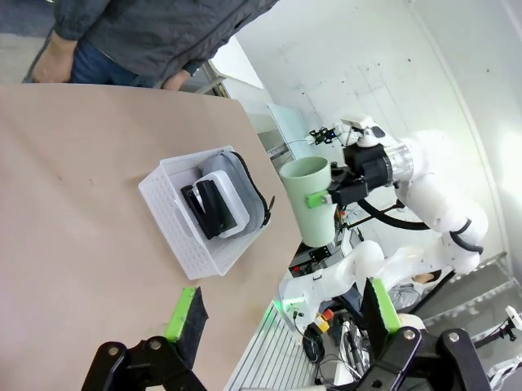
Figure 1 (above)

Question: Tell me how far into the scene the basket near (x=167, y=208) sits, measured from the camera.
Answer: 0.47m

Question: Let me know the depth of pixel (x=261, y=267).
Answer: 0.74m

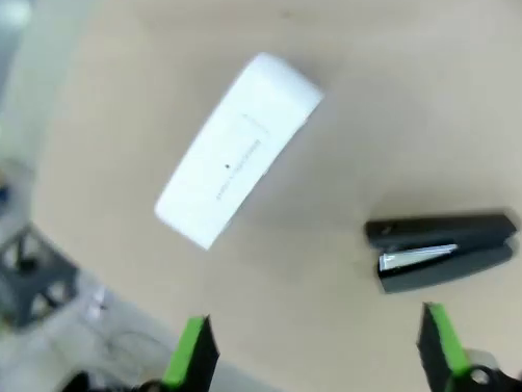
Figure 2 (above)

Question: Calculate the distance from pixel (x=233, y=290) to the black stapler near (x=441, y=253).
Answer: 0.19m

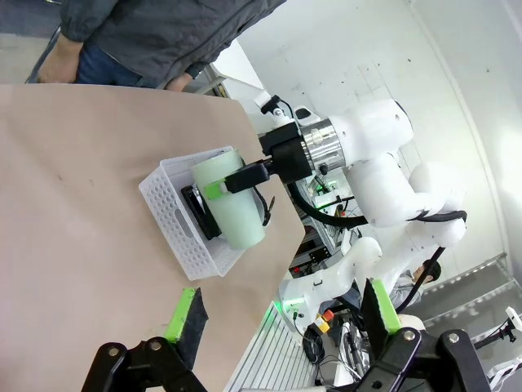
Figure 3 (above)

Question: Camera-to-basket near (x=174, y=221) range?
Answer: 0.47m

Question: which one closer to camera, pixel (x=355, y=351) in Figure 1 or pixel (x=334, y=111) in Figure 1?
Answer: Pixel (x=355, y=351) in Figure 1

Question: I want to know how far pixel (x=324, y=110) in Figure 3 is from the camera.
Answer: 2.96m

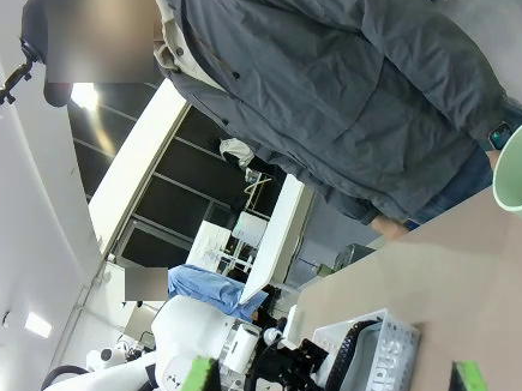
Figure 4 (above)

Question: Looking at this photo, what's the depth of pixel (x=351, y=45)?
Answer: 0.68m

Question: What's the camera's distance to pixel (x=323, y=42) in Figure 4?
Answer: 0.67m

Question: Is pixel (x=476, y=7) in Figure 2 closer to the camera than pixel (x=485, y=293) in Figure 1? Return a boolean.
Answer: True

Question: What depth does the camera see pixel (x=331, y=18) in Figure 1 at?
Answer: 2.63m

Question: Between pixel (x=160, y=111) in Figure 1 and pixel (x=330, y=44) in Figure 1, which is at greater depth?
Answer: Pixel (x=330, y=44) in Figure 1

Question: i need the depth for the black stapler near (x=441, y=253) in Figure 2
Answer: 0.26m

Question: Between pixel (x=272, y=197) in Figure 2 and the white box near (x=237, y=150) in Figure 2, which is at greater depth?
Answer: Pixel (x=272, y=197) in Figure 2

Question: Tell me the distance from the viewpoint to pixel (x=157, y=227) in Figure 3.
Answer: 0.49m

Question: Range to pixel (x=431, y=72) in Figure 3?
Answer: 2.46m

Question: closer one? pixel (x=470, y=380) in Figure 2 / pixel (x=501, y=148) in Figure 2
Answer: Pixel (x=470, y=380) in Figure 2

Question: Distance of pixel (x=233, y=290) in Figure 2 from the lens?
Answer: 0.34m

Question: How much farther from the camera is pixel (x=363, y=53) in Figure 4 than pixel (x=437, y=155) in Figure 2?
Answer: 0.41m

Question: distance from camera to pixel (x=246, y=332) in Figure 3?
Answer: 0.58m

